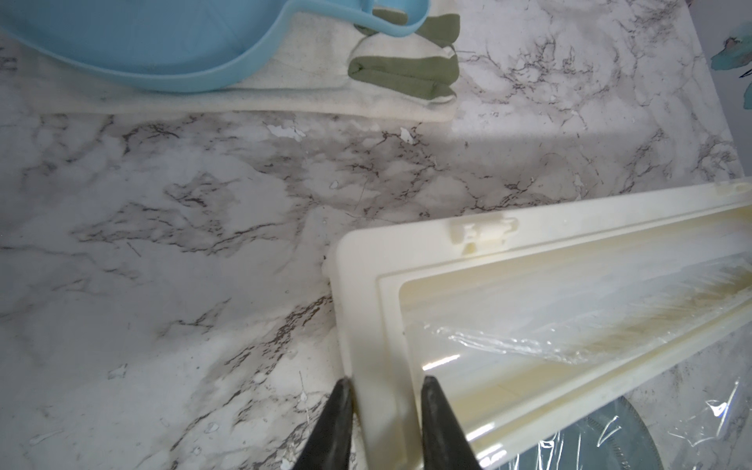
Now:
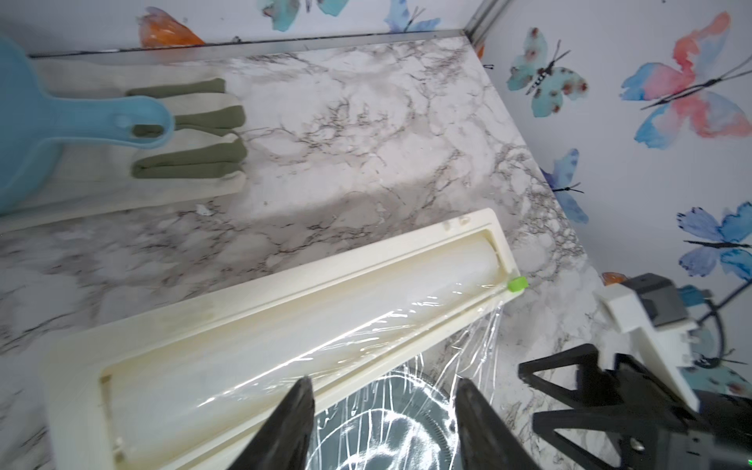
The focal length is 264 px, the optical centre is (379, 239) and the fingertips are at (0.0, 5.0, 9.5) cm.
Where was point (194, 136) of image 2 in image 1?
[412, 42]
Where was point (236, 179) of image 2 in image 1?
[450, 106]
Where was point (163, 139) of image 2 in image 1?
[409, 28]
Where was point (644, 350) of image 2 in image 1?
out of view
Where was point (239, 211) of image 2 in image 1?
[441, 147]
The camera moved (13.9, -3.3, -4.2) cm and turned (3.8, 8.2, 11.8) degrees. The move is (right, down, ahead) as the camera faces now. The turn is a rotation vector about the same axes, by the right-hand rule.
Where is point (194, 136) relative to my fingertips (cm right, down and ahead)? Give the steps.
Same point in image 1: (412, 42)
Lens distortion: small
Without the rotation = (412, 42) rotated by (-3.8, -8.2, -11.8) degrees = (336, 69)
Parallax in x = 336 − 194 = 142 px
Pixels from centre = 336 − 379 = -43 px
Depth = (focal length × move right − pixels from centre × move ahead) ÷ parallax = (264 × 13.9 − (-43) × (-4.2)) ÷ 142 = (3669.6 − 180.6) ÷ 142 = 3489 ÷ 142 = 24.6 cm
Right of the camera ≈ -17.3 cm
Down from the camera ≈ -9.0 cm
Offset = (right, down, depth) − fingertips = (-17.3, -9.0, 24.6) − (0.0, 5.0, 9.5) = (-17.3, -14.0, 15.1) cm
Between the fingers? no
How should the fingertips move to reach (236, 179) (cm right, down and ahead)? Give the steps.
Same point in image 1: (450, 106)
Lens distortion: small
Without the rotation = (450, 106) rotated by (-3.8, -8.2, -11.8) degrees = (384, 122)
Parallax in x = 384 − 236 = 148 px
Pixels from centre = 384 − 379 = 5 px
Depth = (focal length × move right − pixels from centre × move ahead) ÷ parallax = (264 × 13.9 − 5 × (-4.2)) ÷ 148 = (3669.6 − (-21)) ÷ 148 = 3690.6 ÷ 148 = 24.9 cm
Right of the camera ≈ -13.5 cm
Down from the camera ≈ -5.3 cm
Offset = (right, down, depth) − fingertips = (-13.5, -5.3, 24.9) − (0.0, 5.0, 9.5) = (-13.5, -10.3, 15.4) cm
Between the fingers? no
